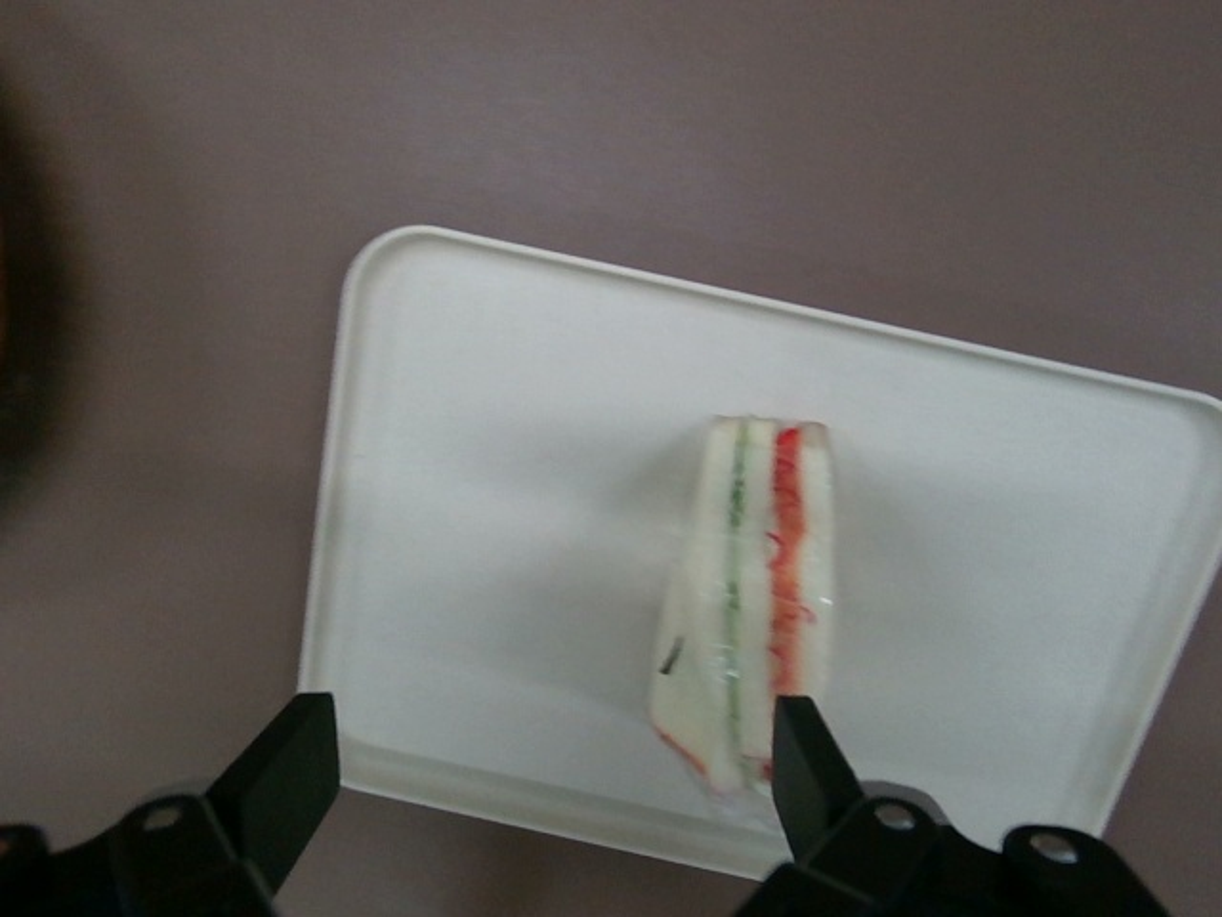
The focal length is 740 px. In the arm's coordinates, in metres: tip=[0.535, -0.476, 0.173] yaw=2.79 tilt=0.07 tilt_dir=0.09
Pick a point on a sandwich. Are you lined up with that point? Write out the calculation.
Sandwich: pixel (753, 593)
Going straight down, the gripper lands at: (611, 511)
Offset right in the image ≈ 0.054 m
Offset up in the image ≈ -0.011 m
Image right, in the arm's axes = (cos(yaw), sin(yaw)) = (cos(2.79), sin(2.79)) = (-0.939, 0.344)
Image up, in the arm's axes = (-sin(yaw), cos(yaw)) = (-0.344, -0.939)
Move = offset right × image right + offset up × image up = 0.054 × (-0.939, 0.344) + (-0.011) × (-0.344, -0.939) = (-0.047, 0.029) m
Goal = tip + move = (0.535, -0.476) + (-0.047, 0.029) = (0.488, -0.447) m
Distance to move = √((-0.047)² + 0.029²) = 0.055 m
Lined up (within 0.02 m)? 0.055 ≥ 0.02, so no
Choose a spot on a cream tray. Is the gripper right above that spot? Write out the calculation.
Cream tray: pixel (497, 497)
Going straight down, the gripper lands at: (611, 511)
Offset right in the image ≈ -0.051 m
Offset up in the image ≈ 0.006 m
Image right, in the arm's axes = (cos(yaw), sin(yaw)) = (cos(2.79), sin(2.79)) = (-0.939, 0.344)
Image up, in the arm's axes = (-sin(yaw), cos(yaw)) = (-0.344, -0.939)
Move = offset right × image right + offset up × image up = -0.051 × (-0.939, 0.344) + 0.006 × (-0.344, -0.939) = (0.046, -0.023) m
Goal = tip + move = (0.535, -0.476) + (0.046, -0.023) = (0.581, -0.499) m
Distance to move = √(0.046² + (-0.023)²) = 0.051 m
Lined up (within 0.02 m)? 0.051 ≥ 0.02, so no
